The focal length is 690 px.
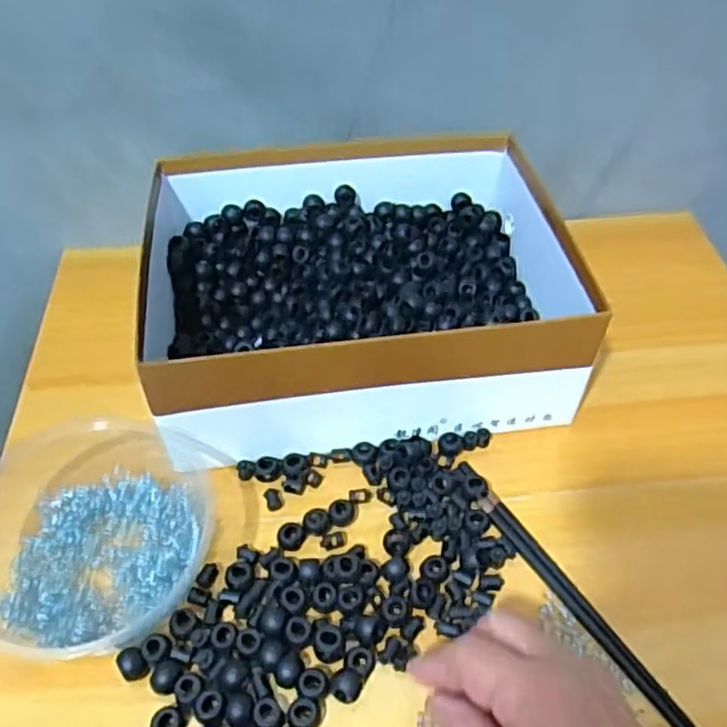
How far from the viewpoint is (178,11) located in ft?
1.62

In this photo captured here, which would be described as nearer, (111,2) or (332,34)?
(111,2)

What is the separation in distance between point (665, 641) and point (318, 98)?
45.8cm

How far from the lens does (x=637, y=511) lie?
45.6 cm

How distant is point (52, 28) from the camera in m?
0.48

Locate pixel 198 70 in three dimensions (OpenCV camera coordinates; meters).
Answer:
(-0.126, -0.224, 0.527)

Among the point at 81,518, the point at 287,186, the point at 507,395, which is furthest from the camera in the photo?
the point at 287,186

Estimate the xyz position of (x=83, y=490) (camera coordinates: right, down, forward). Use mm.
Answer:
(-180, 82, 442)

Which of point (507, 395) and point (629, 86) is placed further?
point (629, 86)

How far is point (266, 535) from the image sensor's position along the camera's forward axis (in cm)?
43.9

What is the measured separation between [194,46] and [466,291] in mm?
279

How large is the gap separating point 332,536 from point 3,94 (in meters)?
0.41

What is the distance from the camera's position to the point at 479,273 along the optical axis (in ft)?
1.85

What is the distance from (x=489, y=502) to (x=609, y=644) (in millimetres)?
108

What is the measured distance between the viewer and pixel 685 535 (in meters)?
0.44

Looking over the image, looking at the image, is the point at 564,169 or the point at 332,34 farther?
the point at 564,169

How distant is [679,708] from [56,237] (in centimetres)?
61.2

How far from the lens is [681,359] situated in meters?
0.55

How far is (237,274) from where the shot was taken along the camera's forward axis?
553 mm

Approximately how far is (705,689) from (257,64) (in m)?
0.52

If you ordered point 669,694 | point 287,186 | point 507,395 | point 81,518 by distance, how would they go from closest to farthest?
point 669,694
point 81,518
point 507,395
point 287,186

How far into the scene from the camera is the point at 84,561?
419 millimetres

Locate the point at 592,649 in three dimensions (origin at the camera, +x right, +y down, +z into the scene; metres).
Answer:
(0.130, 0.162, 0.391)
